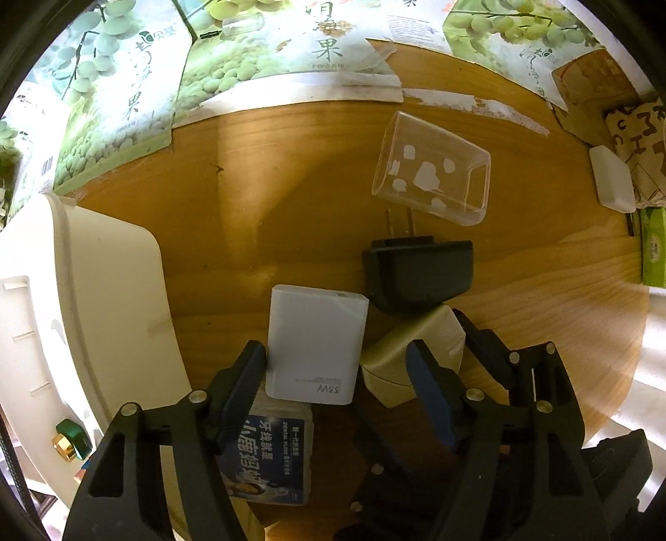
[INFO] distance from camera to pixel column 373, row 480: 10.5 centimetres
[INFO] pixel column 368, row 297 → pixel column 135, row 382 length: 12.8 centimetres
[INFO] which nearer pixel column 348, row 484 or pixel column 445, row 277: pixel column 445, row 277
